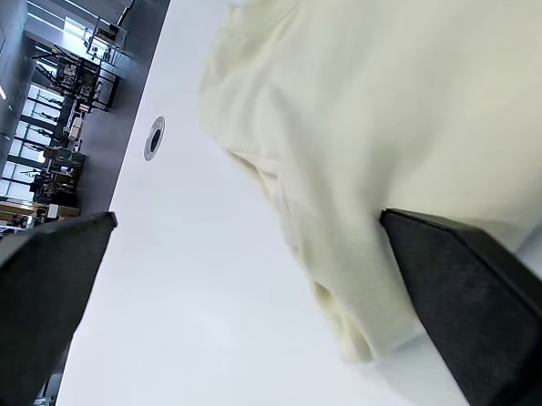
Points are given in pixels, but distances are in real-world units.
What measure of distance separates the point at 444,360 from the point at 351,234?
0.138ft

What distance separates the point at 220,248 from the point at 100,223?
117 millimetres

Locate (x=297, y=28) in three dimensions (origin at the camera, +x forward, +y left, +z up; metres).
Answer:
(0.187, -0.017, 0.115)

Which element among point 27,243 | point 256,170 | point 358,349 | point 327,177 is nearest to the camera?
point 27,243

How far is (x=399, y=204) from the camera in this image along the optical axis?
0.095 metres

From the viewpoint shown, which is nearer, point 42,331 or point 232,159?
point 42,331

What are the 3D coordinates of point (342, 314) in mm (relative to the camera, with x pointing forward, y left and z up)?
(90, -24, -37)

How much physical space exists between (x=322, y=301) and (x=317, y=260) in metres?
0.022

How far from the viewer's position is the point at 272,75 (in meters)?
0.186

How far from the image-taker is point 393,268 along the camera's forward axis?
86mm

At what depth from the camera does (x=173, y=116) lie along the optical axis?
0.387 m

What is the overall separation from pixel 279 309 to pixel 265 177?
70mm

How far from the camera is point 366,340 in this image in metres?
0.084

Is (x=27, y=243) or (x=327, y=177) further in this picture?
(x=327, y=177)

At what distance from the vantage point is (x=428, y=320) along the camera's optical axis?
72 millimetres

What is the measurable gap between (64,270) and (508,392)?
3.96 inches

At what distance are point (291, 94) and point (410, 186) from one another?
0.289ft

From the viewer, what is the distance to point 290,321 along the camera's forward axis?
13.3cm

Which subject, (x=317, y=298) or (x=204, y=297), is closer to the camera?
(x=317, y=298)

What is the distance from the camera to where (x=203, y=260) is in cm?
21.4

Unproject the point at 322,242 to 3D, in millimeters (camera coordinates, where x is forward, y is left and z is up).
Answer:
(101, -19, -15)

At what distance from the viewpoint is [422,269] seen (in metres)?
0.074

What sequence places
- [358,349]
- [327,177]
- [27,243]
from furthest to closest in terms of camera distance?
[327,177], [358,349], [27,243]
